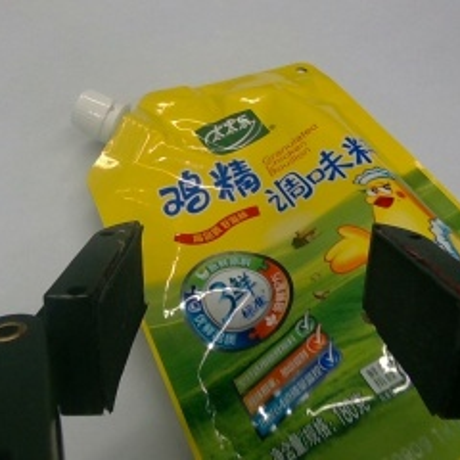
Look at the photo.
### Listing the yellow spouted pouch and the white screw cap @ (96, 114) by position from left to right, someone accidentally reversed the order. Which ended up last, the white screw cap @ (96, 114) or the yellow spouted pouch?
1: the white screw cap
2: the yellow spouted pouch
1

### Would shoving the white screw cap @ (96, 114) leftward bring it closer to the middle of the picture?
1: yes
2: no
2

